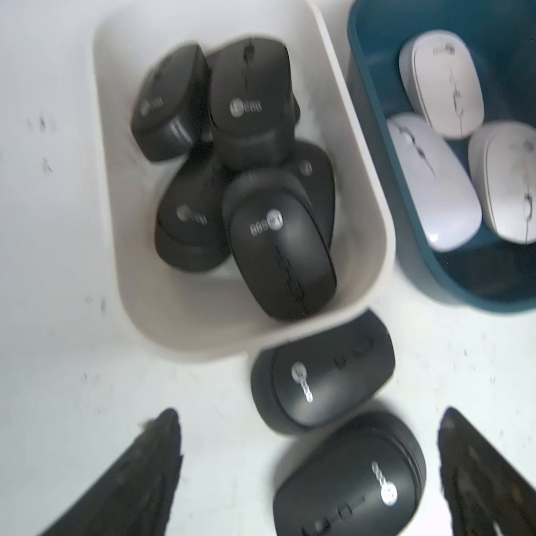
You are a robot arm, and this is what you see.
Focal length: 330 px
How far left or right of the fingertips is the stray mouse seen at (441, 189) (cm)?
Close to 10.2 centimetres right.
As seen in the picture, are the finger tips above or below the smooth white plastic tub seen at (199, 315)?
In the picture, the finger tips are below the smooth white plastic tub seen at (199, 315).
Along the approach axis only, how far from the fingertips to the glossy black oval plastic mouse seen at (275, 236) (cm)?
Estimated 11.9 centimetres.
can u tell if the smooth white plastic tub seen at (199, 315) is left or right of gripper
Confirmed: left.
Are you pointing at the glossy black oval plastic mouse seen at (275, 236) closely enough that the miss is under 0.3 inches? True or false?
false
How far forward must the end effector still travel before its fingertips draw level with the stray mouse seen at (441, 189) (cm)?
17.6 centimetres along the approach axis.
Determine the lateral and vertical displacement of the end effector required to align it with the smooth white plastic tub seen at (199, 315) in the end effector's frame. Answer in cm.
Go 7.6 centimetres left and 6.6 centimetres down.
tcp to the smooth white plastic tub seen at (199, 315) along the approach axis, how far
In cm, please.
Around 12.4 centimetres to go.
